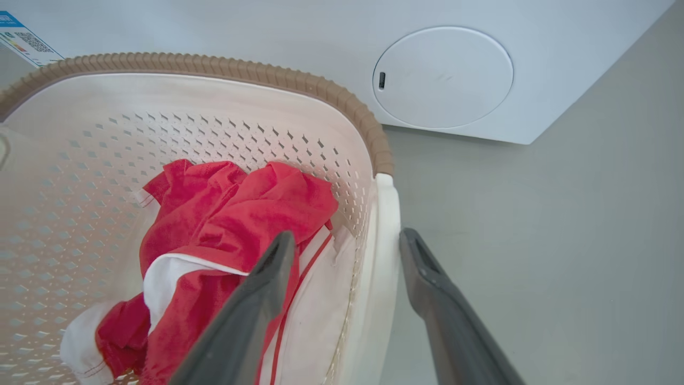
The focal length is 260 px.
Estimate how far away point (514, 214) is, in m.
0.248
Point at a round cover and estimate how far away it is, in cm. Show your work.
Position in the image: (443, 77)
Edges: (374, 77), (513, 77)
Size in pixels = 513 − 374 = 139 px
Actual size ≈ 10.0 cm
Distance = focal length × actual size ÷ size in pixels = 260 × 10.0 ÷ 139 = 18.7 cm
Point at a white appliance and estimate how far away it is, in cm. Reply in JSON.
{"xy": [561, 64], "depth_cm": 16.7}
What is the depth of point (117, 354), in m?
0.174
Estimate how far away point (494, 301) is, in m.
0.228
